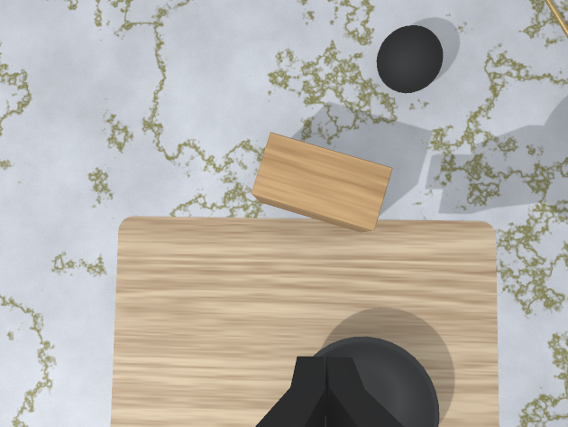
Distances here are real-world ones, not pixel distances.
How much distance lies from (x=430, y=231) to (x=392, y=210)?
0.098 ft

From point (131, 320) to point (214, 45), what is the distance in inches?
8.20

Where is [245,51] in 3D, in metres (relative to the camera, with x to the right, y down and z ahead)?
(-0.028, -0.119, 0.307)

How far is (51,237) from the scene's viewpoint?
0.304 m

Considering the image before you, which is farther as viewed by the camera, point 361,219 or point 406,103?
point 406,103

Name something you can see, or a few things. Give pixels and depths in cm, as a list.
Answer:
- bowl [391,379]: 28.4 cm
- block [321,183]: 24.0 cm
- ball [409,59]: 26.1 cm

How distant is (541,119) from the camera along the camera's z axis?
0.297m

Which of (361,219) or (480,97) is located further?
(480,97)

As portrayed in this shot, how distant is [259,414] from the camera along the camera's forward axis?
291 mm

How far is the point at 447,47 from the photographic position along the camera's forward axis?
0.302 meters

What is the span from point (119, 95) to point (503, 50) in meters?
0.282

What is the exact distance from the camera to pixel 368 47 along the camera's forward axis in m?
0.304

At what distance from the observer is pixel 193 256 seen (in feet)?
0.981

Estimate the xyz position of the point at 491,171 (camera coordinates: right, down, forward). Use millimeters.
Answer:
(147, -30, 296)

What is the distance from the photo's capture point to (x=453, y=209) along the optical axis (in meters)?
0.295

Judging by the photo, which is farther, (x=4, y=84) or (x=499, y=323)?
(x=4, y=84)

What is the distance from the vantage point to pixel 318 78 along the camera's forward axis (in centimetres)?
30.4

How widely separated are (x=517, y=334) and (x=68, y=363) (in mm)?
315
